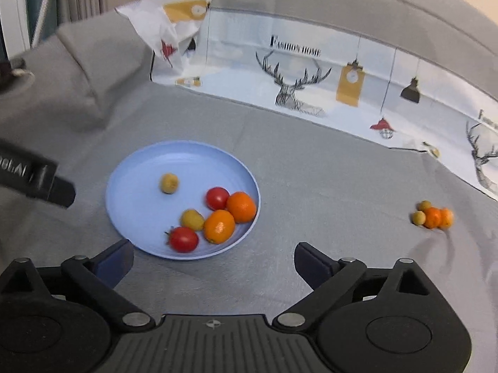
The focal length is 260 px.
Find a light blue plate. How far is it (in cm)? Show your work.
Pixel: (141, 213)
Edges: (106, 200), (260, 200)
Apparent size = 260 - 106 = 154 px
True size ~ 19.2 cm
Distance from the camera = focal length * true size / apparent size = 260 * 19.2 / 154 = 32.4 cm
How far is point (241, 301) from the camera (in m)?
0.25
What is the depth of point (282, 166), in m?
0.41
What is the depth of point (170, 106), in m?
0.51
